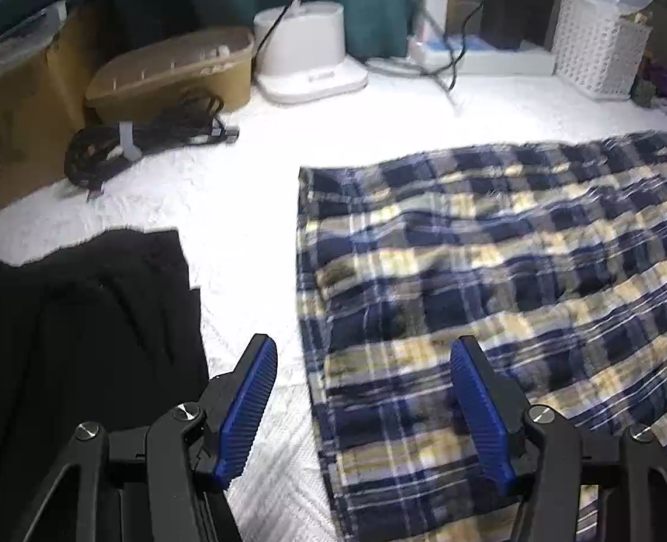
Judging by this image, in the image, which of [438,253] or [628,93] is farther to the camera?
[628,93]

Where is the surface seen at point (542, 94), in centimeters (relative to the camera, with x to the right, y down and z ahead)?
(22.8, -19.4, 31.1)

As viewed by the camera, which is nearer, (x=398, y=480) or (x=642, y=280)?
(x=398, y=480)

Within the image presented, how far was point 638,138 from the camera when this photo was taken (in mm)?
212

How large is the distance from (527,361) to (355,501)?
9.2 centimetres

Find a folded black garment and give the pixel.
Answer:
(56,362)

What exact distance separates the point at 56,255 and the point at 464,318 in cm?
24.2

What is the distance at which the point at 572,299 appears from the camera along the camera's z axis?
15.8 cm

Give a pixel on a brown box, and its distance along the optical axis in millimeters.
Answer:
(173, 69), 241 millimeters

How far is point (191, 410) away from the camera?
7.9 cm

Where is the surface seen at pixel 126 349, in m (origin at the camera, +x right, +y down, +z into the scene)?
(-0.098, 0.038, 0.147)

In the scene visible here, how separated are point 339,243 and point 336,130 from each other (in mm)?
136

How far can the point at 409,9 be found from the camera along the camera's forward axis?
30.2cm

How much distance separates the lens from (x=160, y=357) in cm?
14.9

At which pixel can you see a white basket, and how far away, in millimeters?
(598,42), 259 millimeters

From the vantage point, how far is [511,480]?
60mm

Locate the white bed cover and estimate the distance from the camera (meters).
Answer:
(249, 192), 0.230 meters

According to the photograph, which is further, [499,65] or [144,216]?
[499,65]

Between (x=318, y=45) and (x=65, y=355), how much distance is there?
1.074 ft

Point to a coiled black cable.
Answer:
(140, 137)

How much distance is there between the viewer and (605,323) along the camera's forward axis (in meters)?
0.15

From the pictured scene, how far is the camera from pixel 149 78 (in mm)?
237
